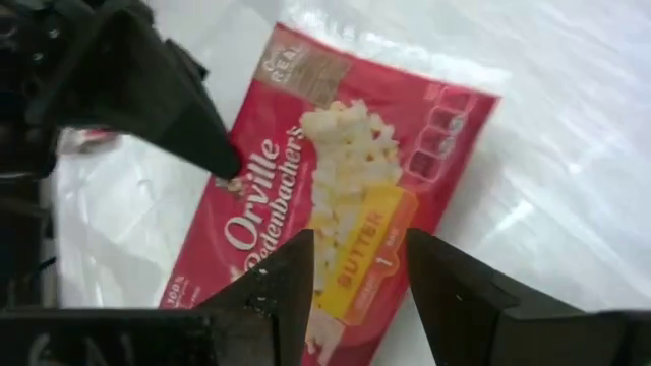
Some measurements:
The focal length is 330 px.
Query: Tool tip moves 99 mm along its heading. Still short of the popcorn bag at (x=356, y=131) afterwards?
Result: no
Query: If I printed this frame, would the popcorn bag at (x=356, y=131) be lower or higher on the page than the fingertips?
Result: higher
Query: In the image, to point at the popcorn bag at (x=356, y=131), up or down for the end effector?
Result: up
